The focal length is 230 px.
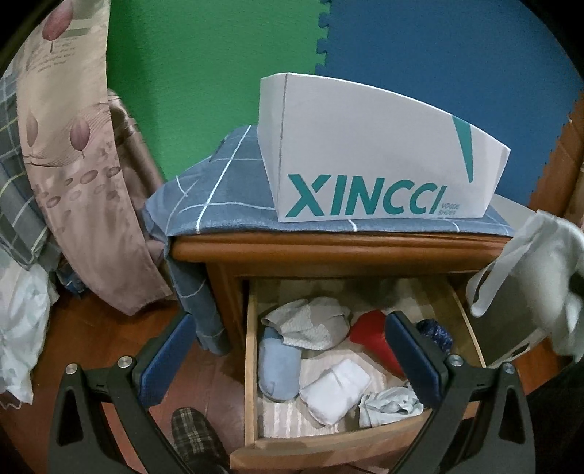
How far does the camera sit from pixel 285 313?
0.31m

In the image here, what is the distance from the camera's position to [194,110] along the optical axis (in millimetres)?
476

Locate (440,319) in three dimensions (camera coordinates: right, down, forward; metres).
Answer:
(0.291, 0.140, 0.351)

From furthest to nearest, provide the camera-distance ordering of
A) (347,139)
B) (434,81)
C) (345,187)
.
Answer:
(434,81), (345,187), (347,139)

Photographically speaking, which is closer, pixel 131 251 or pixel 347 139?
pixel 347 139

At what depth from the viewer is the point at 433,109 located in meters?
0.12

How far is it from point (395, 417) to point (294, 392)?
0.439 feet

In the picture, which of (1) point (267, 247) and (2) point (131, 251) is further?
(2) point (131, 251)

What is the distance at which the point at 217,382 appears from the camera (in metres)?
0.48

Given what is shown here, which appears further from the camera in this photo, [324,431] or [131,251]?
[131,251]

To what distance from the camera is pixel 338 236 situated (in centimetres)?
18.0

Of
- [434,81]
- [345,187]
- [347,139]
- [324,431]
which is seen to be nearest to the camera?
[347,139]

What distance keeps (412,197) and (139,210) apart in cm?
59.5

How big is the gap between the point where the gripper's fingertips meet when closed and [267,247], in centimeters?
6.1

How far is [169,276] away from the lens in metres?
0.55

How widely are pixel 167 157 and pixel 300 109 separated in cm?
58.4

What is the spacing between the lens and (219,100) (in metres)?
0.46

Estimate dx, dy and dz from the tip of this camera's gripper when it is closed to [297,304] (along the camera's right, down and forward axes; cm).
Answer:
(1.0, 4.9, 19.3)

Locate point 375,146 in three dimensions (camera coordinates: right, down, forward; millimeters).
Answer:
(62, -74, 145)

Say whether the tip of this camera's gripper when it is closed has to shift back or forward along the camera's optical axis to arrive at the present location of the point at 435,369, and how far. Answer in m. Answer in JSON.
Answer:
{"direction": "back", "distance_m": 0.072}

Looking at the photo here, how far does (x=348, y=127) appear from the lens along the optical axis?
0.439 feet

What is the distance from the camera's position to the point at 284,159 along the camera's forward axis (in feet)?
0.48

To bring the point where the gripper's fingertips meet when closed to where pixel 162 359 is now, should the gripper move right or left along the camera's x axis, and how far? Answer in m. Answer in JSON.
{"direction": "left", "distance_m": 0.050}

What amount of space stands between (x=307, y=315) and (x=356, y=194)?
19.1cm

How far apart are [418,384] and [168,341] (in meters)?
0.10

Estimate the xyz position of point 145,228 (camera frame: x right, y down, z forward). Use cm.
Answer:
(-37.0, -4.7, 48.5)

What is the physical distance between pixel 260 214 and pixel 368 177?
9.2cm
